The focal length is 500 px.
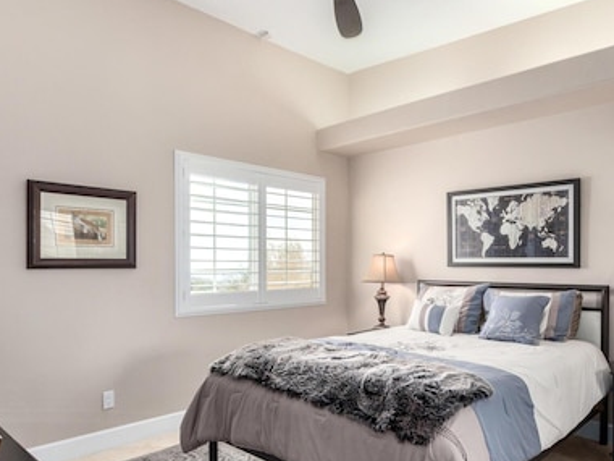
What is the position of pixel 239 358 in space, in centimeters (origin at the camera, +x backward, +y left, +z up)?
(-286, 37, -73)

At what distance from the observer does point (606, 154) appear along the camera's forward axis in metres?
3.57

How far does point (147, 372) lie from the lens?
3912 mm

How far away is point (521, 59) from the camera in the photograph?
165 inches

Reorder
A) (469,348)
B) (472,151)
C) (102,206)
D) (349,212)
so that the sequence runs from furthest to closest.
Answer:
(349,212) → (472,151) → (102,206) → (469,348)

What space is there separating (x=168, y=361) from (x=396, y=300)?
2.20 metres

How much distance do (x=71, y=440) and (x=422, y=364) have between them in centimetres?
253

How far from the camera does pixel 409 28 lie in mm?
4468

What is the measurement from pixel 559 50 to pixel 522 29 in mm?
403

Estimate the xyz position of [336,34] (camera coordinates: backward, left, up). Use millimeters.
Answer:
(-4744, -293, 1769)

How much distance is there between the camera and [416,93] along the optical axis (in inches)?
197

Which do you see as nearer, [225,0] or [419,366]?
[419,366]

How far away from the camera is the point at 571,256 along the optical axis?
3674 millimetres

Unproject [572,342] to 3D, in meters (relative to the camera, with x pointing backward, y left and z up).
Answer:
(-3.29, -1.85, -0.78)

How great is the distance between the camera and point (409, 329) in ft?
13.3

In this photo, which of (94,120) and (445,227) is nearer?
(94,120)

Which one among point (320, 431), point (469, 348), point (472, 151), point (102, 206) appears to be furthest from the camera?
point (472, 151)

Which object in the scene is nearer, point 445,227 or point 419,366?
point 419,366

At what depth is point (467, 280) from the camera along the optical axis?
4.34 meters

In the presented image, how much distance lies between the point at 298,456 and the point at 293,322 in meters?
2.54

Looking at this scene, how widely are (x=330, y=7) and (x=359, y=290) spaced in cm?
270

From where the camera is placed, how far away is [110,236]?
12.4ft

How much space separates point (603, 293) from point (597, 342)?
35 cm
